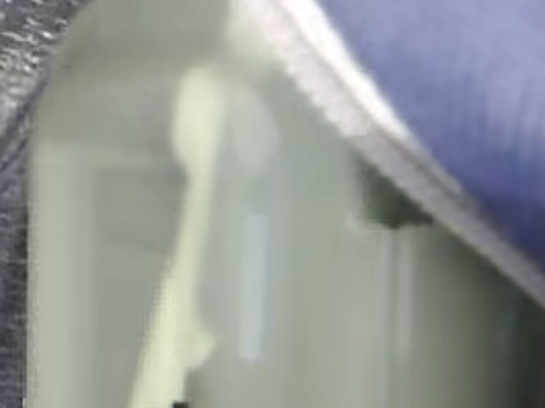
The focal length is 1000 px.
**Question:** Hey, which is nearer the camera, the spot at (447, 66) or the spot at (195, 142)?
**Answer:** spot at (447, 66)

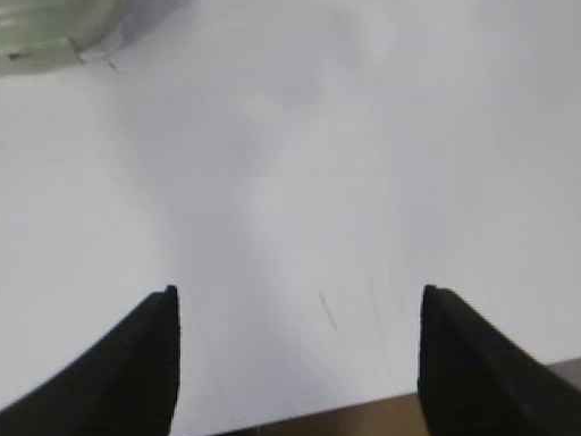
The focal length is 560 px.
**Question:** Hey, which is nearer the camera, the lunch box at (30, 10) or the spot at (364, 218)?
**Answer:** lunch box at (30, 10)

